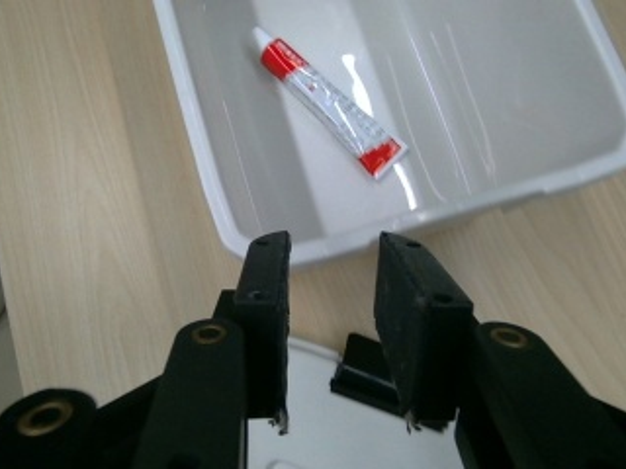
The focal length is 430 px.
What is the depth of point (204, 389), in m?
0.058
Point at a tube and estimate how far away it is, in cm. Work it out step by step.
Position in the image: (327, 100)
Endpoints: (255, 29), (391, 165)
Apparent size = sqrt((391 - 255)**2 + (165 - 29)**2) = 192 px
Actual size ~ 14.0 cm
Depth = focal length * actual size / apparent size = 430 * 14.0 / 192 = 31.4 cm
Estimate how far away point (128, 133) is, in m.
0.302
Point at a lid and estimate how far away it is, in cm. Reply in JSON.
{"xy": [317, 430], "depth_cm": 24.1}
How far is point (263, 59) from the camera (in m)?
0.303
